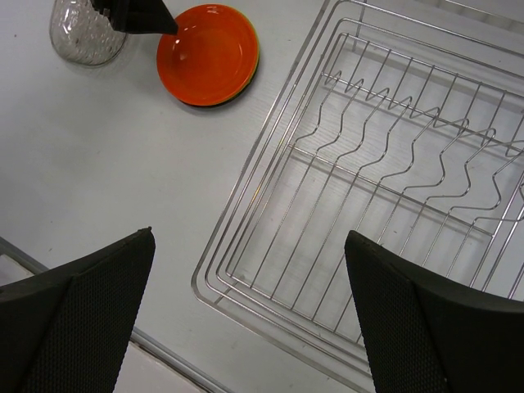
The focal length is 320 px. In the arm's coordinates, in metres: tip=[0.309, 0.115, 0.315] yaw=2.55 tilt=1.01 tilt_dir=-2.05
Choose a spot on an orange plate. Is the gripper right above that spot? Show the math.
Orange plate: at (206, 65)
Spot straight below the gripper: (297, 238)
Offset right in the image ~ -0.133 m
Offset up in the image ~ 0.256 m
Image right, in the arm's axes = (cos(yaw), sin(yaw)) = (cos(2.55), sin(2.55)) = (-0.830, 0.558)
Image up, in the arm's axes = (-sin(yaw), cos(yaw)) = (-0.558, -0.830)
Move = offset right * image right + offset up * image up = -0.133 * (-0.830, 0.558) + 0.256 * (-0.558, -0.830) = (-0.032, -0.287) m
Goal = tip + move = (0.309, 0.115) + (-0.032, -0.287) = (0.277, -0.172) m
Length of the move = sqrt((-0.032)**2 + (-0.287)**2) = 0.289 m
Lined up (within 0.02 m)? 0.289 >= 0.02, so no
